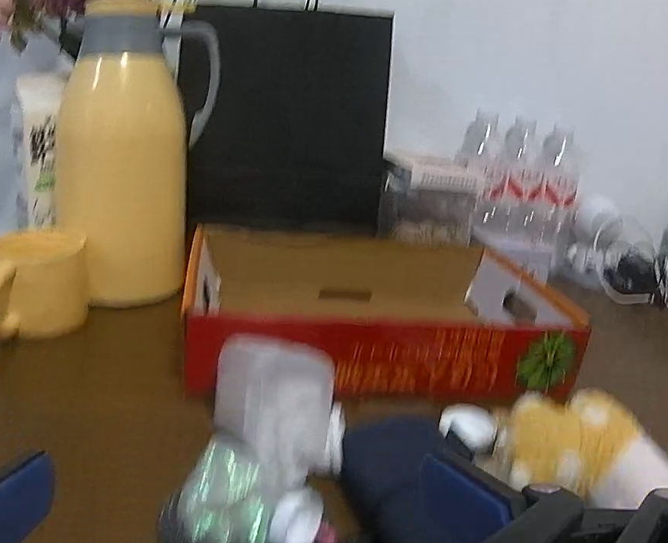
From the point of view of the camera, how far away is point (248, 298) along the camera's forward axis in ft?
1.981

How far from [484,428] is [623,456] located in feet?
0.357

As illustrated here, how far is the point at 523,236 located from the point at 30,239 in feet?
2.140

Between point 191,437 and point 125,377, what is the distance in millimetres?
94

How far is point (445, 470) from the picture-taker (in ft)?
0.432

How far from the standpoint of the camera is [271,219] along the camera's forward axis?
704 mm

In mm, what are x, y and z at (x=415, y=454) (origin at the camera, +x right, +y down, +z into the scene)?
(48, 103, 314)

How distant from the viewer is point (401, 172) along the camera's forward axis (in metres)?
0.680

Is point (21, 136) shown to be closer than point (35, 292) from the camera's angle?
No

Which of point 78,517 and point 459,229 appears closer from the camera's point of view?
point 78,517

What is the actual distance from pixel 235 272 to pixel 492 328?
29.8cm

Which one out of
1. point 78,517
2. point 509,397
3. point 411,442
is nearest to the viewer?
point 78,517

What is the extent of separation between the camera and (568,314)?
480 millimetres

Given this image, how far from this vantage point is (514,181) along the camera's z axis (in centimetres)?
78.9

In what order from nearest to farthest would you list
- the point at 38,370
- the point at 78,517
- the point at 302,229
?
the point at 78,517
the point at 38,370
the point at 302,229

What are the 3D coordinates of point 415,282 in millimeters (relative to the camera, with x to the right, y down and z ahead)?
(94, 12, 654)

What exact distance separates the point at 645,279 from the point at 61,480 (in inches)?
33.22

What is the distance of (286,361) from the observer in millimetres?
309

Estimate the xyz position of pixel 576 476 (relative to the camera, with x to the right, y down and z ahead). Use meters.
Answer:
(0.145, 0.114, 0.298)

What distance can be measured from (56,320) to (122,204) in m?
0.131

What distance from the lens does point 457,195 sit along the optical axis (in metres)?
0.685

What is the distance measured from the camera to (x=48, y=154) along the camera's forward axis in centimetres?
58.2

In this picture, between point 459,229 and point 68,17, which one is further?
point 459,229
